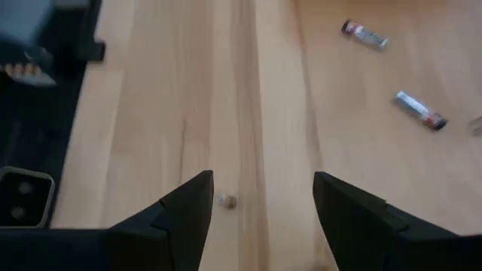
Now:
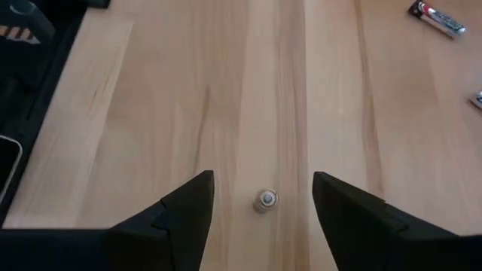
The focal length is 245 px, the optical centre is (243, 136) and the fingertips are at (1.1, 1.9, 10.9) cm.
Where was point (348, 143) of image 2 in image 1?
[295, 148]
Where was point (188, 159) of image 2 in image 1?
[174, 177]
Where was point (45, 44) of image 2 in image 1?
[59, 86]
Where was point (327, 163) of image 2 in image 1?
[280, 166]
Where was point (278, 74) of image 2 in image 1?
[238, 100]
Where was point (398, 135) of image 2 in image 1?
[335, 137]
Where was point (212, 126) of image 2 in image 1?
[190, 149]
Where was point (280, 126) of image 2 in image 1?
[242, 142]
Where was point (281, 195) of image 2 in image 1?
[244, 197]
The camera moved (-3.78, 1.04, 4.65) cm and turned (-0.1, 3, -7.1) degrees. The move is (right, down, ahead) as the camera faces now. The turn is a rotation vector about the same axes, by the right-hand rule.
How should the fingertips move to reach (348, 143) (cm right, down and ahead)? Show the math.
Match in image 1: (295, 148)
Lens distortion: small
With the camera's turn undone = (295, 148) rotated by (0.1, -3, 7.1) degrees = (280, 153)
Shift in x = 280 - 348 = -68 px
Pixels from centre = 280 - 243 = 37 px
Depth = (focal length * move right - pixels from centre * move ahead) / shift = (245 * (-3.78) - 37 * 4.65) / (-68) = (-926.1 - 172.05) / (-68) = -1098.15 / (-68) = 16.1 cm
Right of the camera = (x - centre x) * depth / focal length = (348 - 243) * 16.1 / 245 = 6.9 cm
Down from the camera = (y - centre y) * depth / focal length = (143 - 136) * 16.1 / 245 = 0.5 cm
From the fingertips = (right, down, depth) - fingertips = (6.9, 0.5, 16.1) - (1.1, 1.9, 10.9) = (5.8, -1.4, 5.2) cm
Would closing now pinch that exact spot? no
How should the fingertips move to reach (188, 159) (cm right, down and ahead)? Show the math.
Match in image 1: (174, 177)
Lens distortion: small
With the camera's turn undone = (174, 177) rotated by (0.1, -3, 7.1) degrees = (155, 167)
Shift in x = 155 - 188 = -33 px
Pixels from centre = 155 - 243 = -88 px
Depth = (focal length * move right - pixels from centre * move ahead) / shift = (245 * (-3.78) - (-88) * 4.65) / (-33) = (-926.1 - (-409.2)) / (-33) = -516.9 / (-33) = 15.7 cm
Right of the camera = (x - centre x) * depth / focal length = (188 - 243) * 15.7 / 245 = -3.5 cm
Down from the camera = (y - centre y) * depth / focal length = (159 - 136) * 15.7 / 245 = 1.5 cm
From the fingertips = (right, down, depth) - fingertips = (-3.5, 1.5, 15.7) - (1.1, 1.9, 10.9) = (-4.6, -0.4, 4.8) cm
Would closing now pinch that exact spot? no
